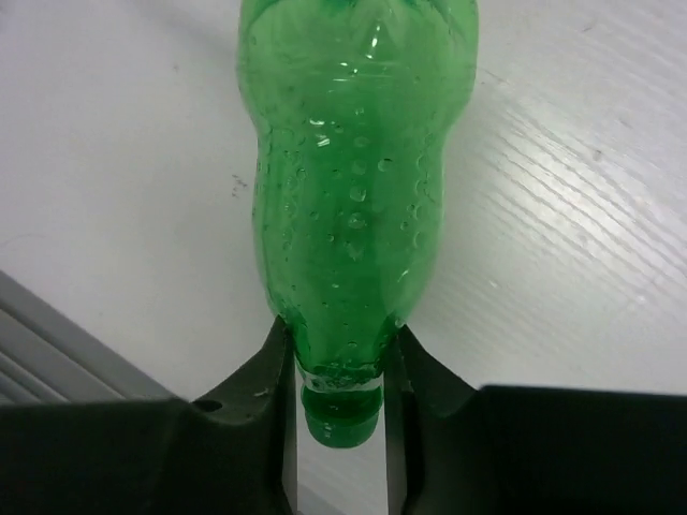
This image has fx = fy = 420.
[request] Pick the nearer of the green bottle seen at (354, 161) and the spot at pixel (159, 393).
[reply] The green bottle seen at (354, 161).
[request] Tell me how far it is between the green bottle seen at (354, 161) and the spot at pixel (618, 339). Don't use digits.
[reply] Five inches.
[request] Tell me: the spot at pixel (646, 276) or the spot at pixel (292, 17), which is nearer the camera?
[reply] The spot at pixel (292, 17).
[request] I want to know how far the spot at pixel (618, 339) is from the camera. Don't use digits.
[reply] Six inches.
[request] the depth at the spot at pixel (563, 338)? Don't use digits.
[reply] Seven inches.
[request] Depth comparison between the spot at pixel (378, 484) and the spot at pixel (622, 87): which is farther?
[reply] The spot at pixel (378, 484).
